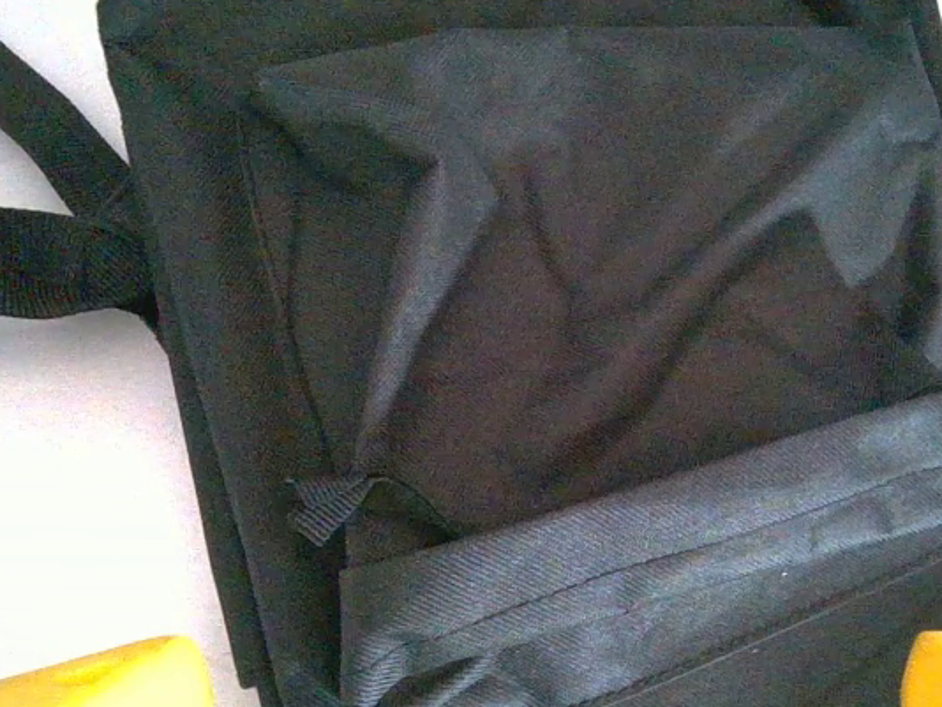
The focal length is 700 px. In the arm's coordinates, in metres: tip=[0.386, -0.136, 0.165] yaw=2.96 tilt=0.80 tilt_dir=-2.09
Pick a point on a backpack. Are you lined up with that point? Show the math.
Backpack: pixel (634, 374)
Spot straight below the gripper: (446, 651)
Gap right in the picture ≈ 0.055 m
Gap up in the picture ≈ 0.078 m
Picture right, in the arm's axes = (cos(yaw), sin(yaw)) = (cos(2.96), sin(2.96)) = (-0.984, 0.181)
Picture up, in the arm's axes = (-sin(yaw), cos(yaw)) = (-0.181, -0.984)
Move = gap right · picture right + gap up · picture up = 0.055 · (-0.984, 0.181) + 0.078 · (-0.181, -0.984) = (-0.068, -0.067) m
New position = tip + move = (0.386, -0.136) + (-0.068, -0.067) = (0.318, -0.203) m
Distance to move = √((-0.068)² + (-0.067)²) = 0.095 m
Lined up (within 0.02 m)? 0.095 ≥ 0.02, so no
